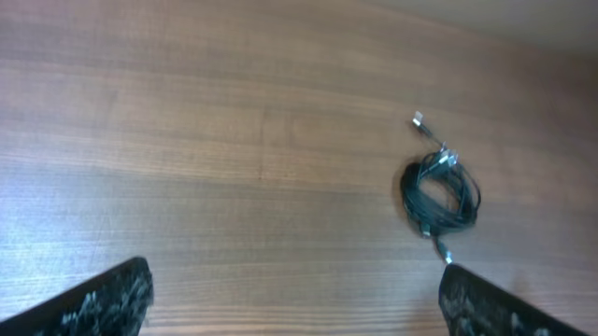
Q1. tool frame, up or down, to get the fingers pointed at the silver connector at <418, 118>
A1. To aim directly at the silver connector at <418, 118>, the end effector must shift, in its own frame, down.

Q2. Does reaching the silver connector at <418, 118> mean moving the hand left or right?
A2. To grasp the silver connector at <418, 118>, the jaws have to slide right.

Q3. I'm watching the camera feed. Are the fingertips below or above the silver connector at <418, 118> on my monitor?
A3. The fingertips appear below the silver connector at <418, 118> in the picture.

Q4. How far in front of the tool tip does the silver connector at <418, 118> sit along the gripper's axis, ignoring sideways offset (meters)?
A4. In the pointing direction, the distance still to close between the jaws and the silver connector at <418, 118> is 0.37 meters.

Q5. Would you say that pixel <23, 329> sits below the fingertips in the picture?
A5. Yes.

